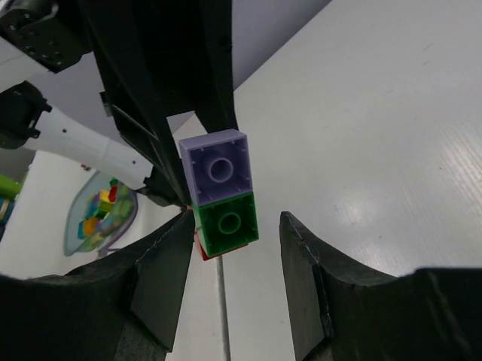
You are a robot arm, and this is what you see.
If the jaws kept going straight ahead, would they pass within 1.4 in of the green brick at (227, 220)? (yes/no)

yes

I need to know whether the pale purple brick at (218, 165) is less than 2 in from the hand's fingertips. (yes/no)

yes

